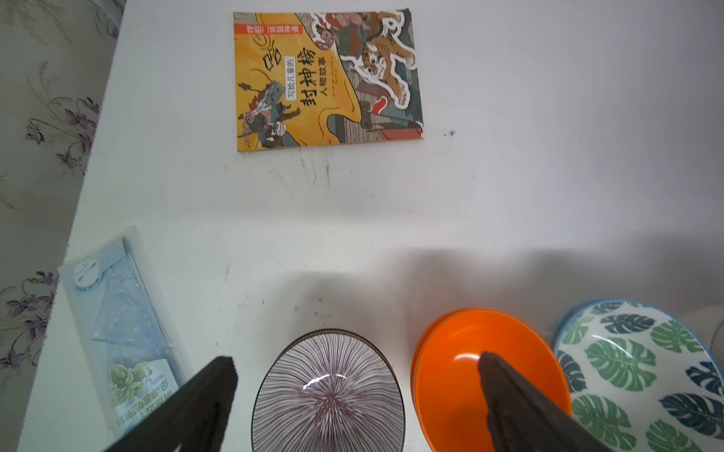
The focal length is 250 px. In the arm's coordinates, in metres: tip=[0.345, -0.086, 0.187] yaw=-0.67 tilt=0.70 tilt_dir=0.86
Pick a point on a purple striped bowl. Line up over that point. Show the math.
Purple striped bowl: pixel (328, 394)
Where the gripper would land: (353, 314)
Gap right in the picture: about -0.023 m
Gap up in the picture: about -0.063 m
Picture right, in the arm's axes = (cos(yaw), sin(yaw)) = (cos(-0.67), sin(-0.67)) = (0.784, -0.621)
Picture up, in the arm's axes = (-sin(yaw), cos(yaw)) = (0.621, 0.784)
Move = gap right * picture right + gap up * picture up = -0.023 * (0.784, -0.621) + (-0.063) * (0.621, 0.784) = (-0.057, -0.035) m
New position = tip + move = (0.345, -0.086) + (-0.057, -0.035) = (0.288, -0.121) m
Distance to move = sqrt((-0.057)^2 + (-0.035)^2) = 0.067 m
Already lined up (within 0.02 m)? 0.067 >= 0.02, so no
